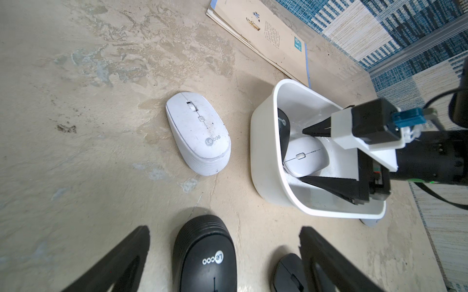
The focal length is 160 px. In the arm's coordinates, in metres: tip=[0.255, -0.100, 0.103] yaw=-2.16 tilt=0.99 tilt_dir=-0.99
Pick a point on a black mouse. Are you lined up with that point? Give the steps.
Black mouse: at (203, 253)
Going straight down, the gripper lands at: (188, 228)
Gap right in the image ≈ 0.011 m
Gap up in the image ≈ -0.018 m
Image right, in the arm's axes = (cos(yaw), sin(yaw)) = (cos(-2.16), sin(-2.16)) = (-0.556, -0.831)
Image up, in the arm's axes = (-sin(yaw), cos(yaw)) = (0.831, -0.556)
Move = gap right × image right + gap up × image up = 0.011 × (-0.556, -0.831) + (-0.018) × (0.831, -0.556) = (-0.021, 0.001) m
Goal = tip + move = (0.255, -0.100) + (-0.021, 0.001) = (0.234, -0.099) m
Length of the move = √((-0.021)² + 0.001²) = 0.021 m
Lined up (within 0.02 m)? 0.021 ≥ 0.02, so no
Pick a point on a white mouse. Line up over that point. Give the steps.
White mouse: at (306, 158)
Going straight down, the gripper lands at: (188, 228)
Gap right in the image ≈ 0.174 m
Gap up in the image ≈ 0.085 m
Image right, in the arm's axes = (cos(yaw), sin(yaw)) = (cos(-2.16), sin(-2.16)) = (-0.556, -0.831)
Image up, in the arm's axes = (-sin(yaw), cos(yaw)) = (0.831, -0.556)
Move = gap right × image right + gap up × image up = 0.174 × (-0.556, -0.831) + 0.085 × (0.831, -0.556) = (-0.026, -0.192) m
Goal = tip + move = (0.255, -0.100) + (-0.026, -0.192) = (0.229, -0.292) m
Length of the move = √((-0.026)² + (-0.192)²) = 0.194 m
Already lined up (within 0.02 m)? 0.194 ≥ 0.02, so no
